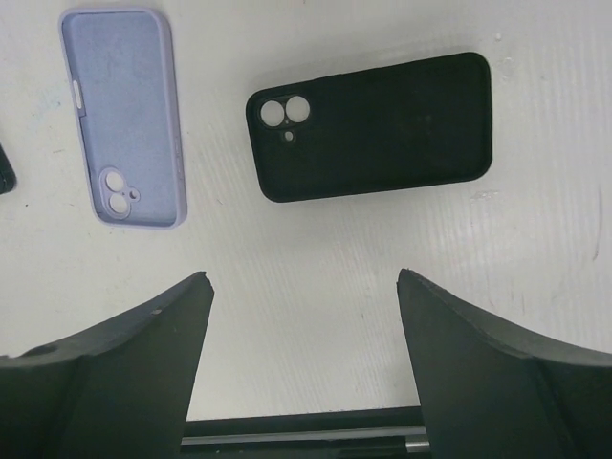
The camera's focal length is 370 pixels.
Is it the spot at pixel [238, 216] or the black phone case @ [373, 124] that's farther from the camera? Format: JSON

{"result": "spot at pixel [238, 216]"}

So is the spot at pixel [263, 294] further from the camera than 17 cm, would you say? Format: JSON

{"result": true}

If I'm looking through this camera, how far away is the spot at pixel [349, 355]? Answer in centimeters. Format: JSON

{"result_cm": 30.1}

